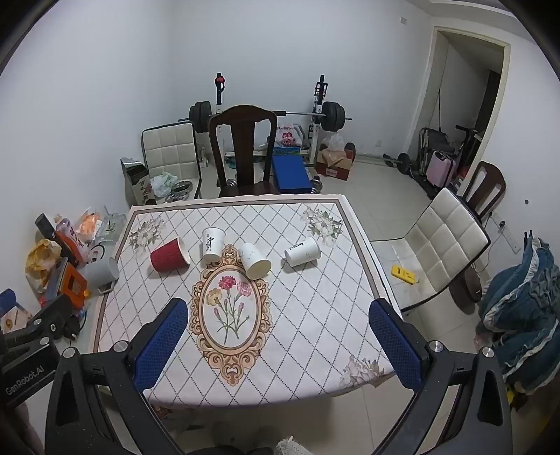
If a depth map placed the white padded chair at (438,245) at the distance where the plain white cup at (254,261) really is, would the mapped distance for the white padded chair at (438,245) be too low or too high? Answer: too low
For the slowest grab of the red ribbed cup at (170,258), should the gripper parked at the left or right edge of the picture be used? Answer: right
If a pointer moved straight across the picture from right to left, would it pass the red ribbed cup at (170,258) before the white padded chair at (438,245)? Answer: no
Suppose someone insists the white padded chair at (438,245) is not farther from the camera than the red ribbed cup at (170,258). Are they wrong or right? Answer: wrong
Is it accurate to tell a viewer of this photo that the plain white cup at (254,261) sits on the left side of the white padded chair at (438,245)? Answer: yes
